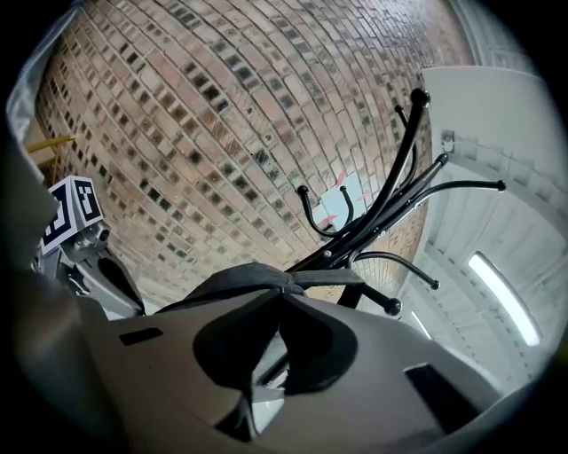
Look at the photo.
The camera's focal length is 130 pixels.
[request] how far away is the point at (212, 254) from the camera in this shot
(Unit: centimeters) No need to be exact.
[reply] approximately 63 centimeters
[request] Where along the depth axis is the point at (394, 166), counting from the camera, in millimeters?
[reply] approximately 126 millimeters
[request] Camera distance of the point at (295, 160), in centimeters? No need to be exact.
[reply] approximately 48 centimeters
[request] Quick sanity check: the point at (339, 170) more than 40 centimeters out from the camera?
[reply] yep
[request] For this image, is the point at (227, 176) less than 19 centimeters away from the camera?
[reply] nope
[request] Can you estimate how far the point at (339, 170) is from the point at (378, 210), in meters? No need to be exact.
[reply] approximately 0.44 meters
